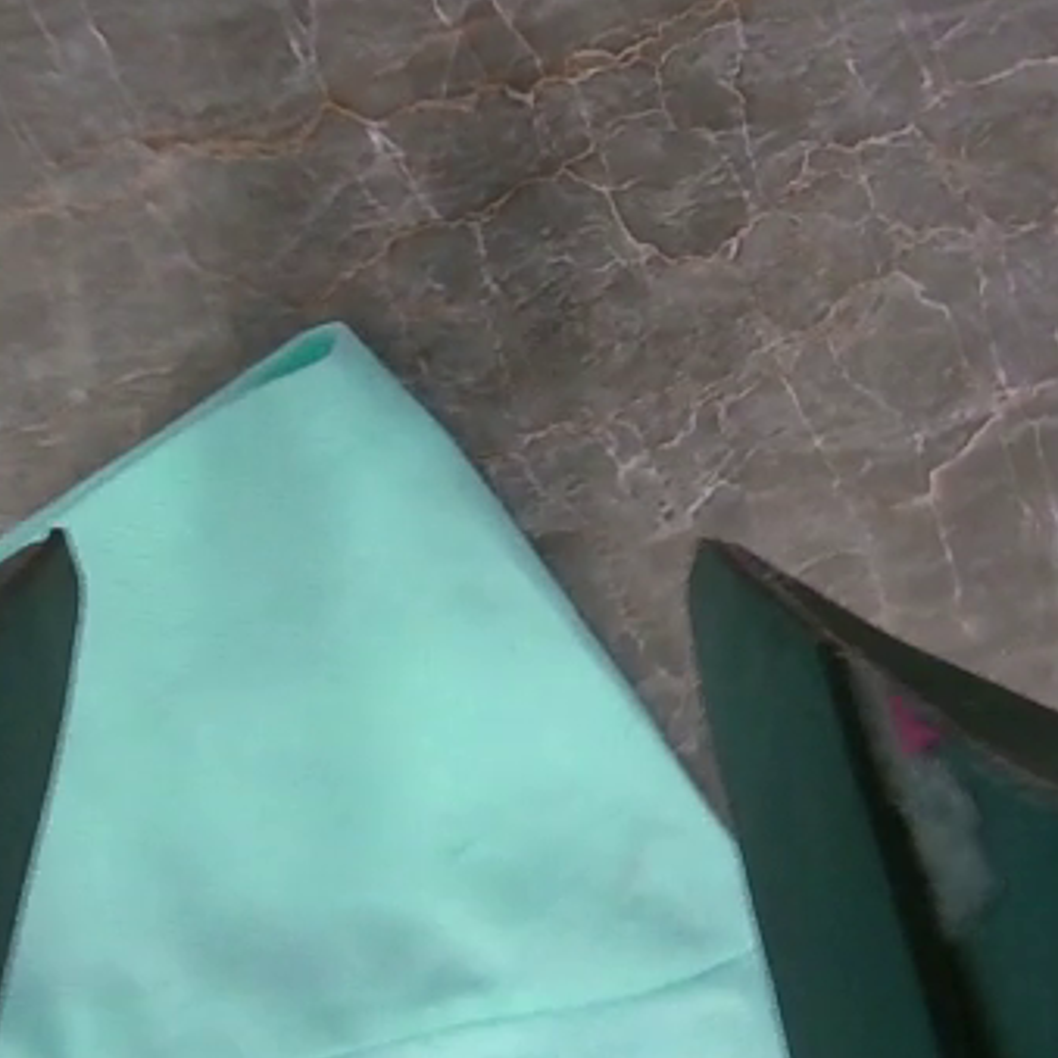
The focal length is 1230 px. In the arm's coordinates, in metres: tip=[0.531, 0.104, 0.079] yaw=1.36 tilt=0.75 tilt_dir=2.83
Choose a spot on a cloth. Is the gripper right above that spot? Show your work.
Cloth: at (385, 878)
Where the gripper would land: (350, 476)
Gap right in the image ≈ 0.006 m
Gap up in the image ≈ -0.076 m
Image right, in the arm's axes = (cos(yaw), sin(yaw)) = (cos(1.36), sin(1.36)) = (0.209, 0.978)
Image up, in the arm's axes = (-sin(yaw), cos(yaw)) = (-0.978, 0.209)
Move = gap right * image right + gap up * image up = 0.006 * (0.209, 0.978) + (-0.076) * (-0.978, 0.209) = (0.076, -0.010) m
Target = tip + move = (0.531, 0.104) + (0.076, -0.010) = (0.607, 0.094) m
Length of the move = sqrt(0.076^2 + (-0.010)^2) = 0.077 m
Lined up (within 0.02 m)? 0.077 >= 0.02, so no
